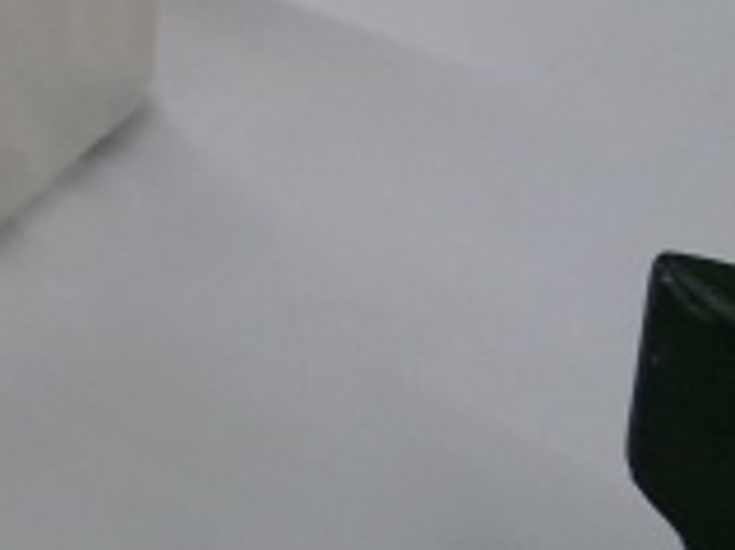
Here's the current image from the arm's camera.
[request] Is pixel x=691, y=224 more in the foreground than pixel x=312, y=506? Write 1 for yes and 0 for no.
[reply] 0
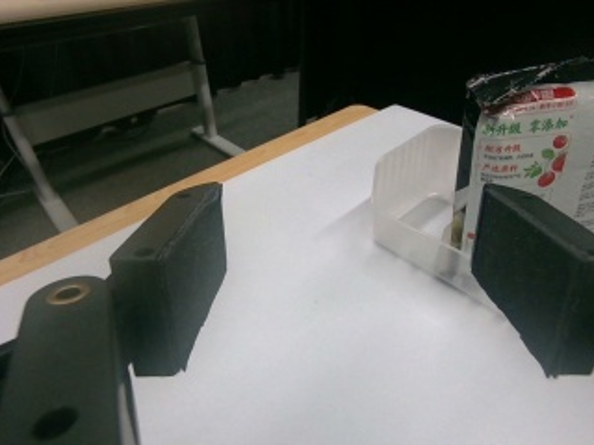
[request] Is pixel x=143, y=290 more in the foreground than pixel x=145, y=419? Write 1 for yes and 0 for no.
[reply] 1
